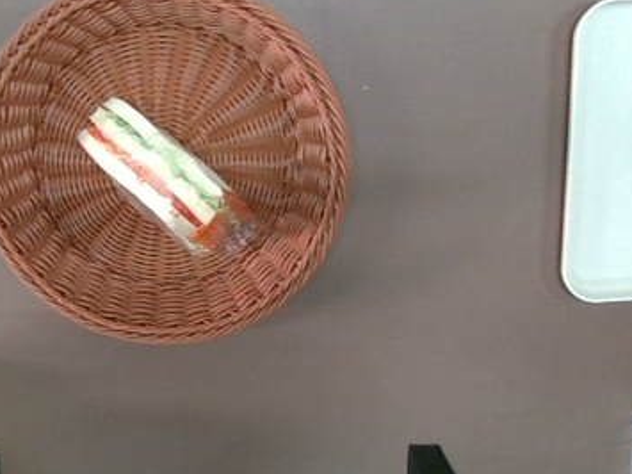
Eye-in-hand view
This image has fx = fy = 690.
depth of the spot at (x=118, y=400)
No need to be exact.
64 centimetres.
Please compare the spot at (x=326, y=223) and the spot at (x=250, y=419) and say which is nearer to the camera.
The spot at (x=326, y=223).
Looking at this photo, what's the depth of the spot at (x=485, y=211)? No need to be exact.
62 centimetres.
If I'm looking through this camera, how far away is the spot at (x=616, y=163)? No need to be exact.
62 centimetres.
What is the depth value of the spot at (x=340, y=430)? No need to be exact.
67 centimetres.
